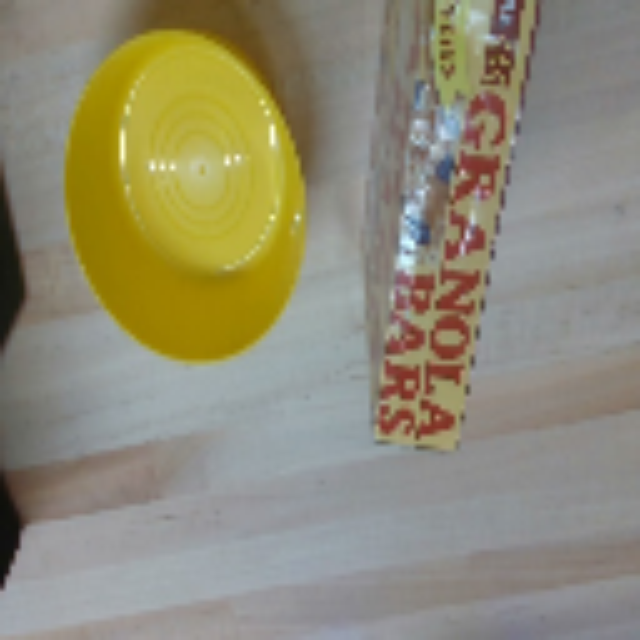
(1) Does this frame include the box?
Solution: Yes.
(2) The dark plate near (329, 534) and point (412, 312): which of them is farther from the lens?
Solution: I don't see a dark plate.
(3) the depth at the yellow bowl near (187, 187)? Answer in mm.
Solution: Approx. 333 millimeters.
